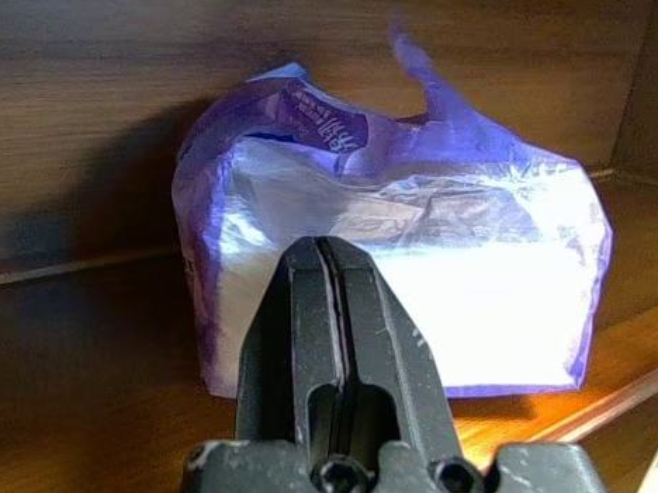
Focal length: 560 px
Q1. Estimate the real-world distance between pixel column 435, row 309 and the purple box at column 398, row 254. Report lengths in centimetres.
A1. 1.7 cm.

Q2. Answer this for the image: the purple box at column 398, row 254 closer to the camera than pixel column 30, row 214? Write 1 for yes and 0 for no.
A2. 1

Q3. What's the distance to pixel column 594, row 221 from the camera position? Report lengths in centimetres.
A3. 16.3 cm.

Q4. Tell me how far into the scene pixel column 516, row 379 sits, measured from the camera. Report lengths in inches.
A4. 5.8 in.

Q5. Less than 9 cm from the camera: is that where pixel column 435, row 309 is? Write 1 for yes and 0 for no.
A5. 0

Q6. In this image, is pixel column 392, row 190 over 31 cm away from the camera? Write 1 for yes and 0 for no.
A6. 0

